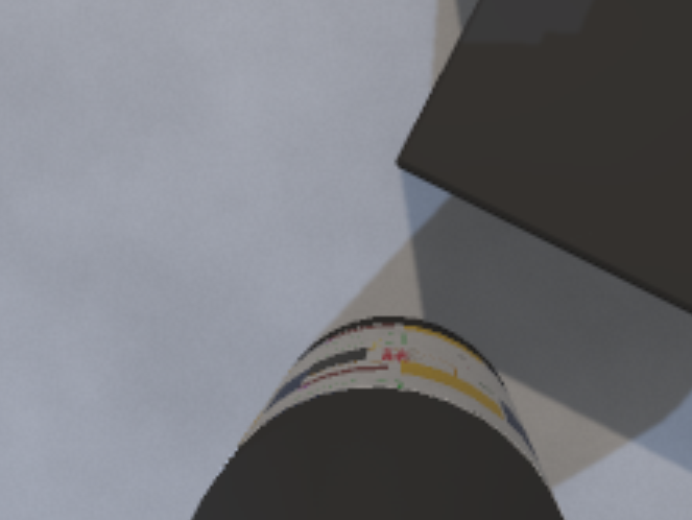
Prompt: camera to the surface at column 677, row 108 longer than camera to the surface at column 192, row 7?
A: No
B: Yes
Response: A

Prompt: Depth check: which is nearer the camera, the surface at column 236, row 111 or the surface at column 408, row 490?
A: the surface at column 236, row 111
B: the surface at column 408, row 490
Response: B

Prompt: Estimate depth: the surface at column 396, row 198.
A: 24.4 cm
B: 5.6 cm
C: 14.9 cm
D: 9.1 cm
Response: A

